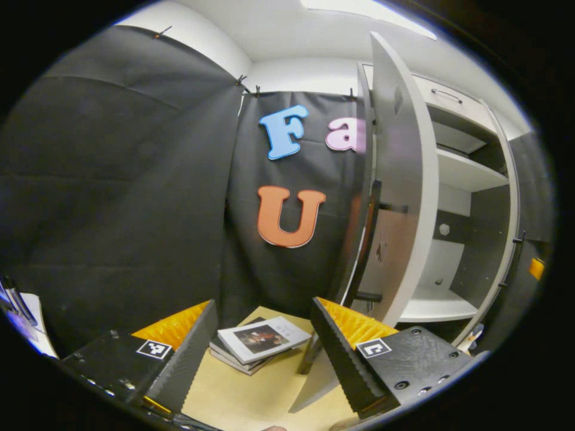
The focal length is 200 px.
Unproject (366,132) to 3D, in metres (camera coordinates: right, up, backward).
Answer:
(0.178, 0.205, -0.360)

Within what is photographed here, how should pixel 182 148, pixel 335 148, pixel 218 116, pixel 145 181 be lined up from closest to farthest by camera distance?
pixel 145 181 < pixel 182 148 < pixel 218 116 < pixel 335 148

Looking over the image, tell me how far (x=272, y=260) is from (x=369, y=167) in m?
0.70

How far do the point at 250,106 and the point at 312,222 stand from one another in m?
0.80

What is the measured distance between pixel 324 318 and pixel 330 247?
800 millimetres

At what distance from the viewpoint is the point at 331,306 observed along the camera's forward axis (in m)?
0.13

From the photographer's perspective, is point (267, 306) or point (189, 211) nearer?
point (189, 211)

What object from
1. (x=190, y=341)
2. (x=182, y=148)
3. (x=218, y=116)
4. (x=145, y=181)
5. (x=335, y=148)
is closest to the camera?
(x=190, y=341)

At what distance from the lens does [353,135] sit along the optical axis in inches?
33.30

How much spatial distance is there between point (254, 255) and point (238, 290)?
250mm

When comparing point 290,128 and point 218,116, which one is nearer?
point 218,116

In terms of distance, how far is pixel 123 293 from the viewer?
17.47 inches

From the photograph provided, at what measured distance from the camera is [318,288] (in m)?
0.89

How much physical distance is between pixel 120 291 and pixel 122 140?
1.961ft

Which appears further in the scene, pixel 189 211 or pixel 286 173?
pixel 286 173

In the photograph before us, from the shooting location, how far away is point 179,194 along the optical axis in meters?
0.64

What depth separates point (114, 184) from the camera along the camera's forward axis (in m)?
0.40

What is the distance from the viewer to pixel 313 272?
893mm

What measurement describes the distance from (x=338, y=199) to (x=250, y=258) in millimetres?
533

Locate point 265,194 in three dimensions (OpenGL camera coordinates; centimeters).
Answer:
(-10.6, 11.6, -90.5)

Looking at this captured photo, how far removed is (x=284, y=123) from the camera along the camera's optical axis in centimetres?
89.3

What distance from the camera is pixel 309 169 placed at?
35.01 inches

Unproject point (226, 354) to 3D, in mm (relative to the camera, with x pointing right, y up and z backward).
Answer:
(-172, -487, -419)
